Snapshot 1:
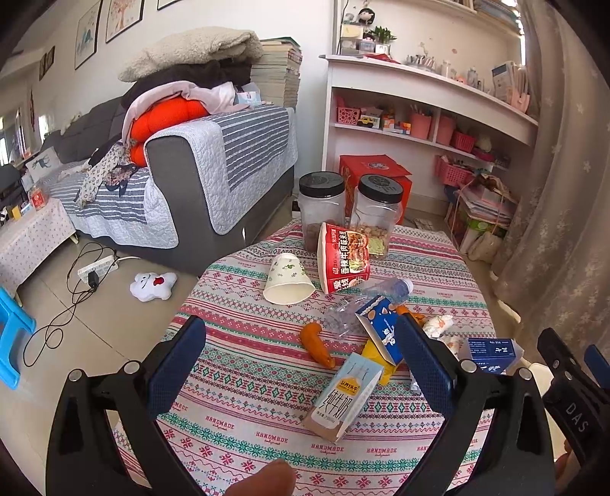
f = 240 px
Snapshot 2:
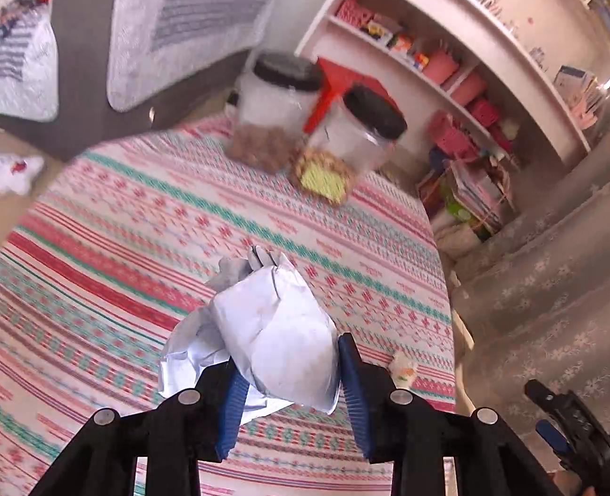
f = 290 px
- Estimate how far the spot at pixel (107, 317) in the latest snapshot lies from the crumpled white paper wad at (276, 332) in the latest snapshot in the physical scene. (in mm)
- 201 millimeters
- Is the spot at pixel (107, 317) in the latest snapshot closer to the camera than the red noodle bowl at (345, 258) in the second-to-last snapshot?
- yes
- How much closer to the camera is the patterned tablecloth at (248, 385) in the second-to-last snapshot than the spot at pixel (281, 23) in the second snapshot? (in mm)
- 586 millimeters
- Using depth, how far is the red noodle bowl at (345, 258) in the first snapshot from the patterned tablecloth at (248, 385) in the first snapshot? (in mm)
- 259 millimeters
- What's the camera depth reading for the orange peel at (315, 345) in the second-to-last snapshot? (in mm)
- 323 millimeters
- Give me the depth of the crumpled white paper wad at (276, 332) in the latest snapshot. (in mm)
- 107 millimeters
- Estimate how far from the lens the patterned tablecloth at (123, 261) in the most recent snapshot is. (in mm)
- 248 millimeters
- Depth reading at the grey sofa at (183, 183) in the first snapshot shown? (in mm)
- 524 millimeters
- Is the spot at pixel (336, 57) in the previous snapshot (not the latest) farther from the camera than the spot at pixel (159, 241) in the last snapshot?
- yes
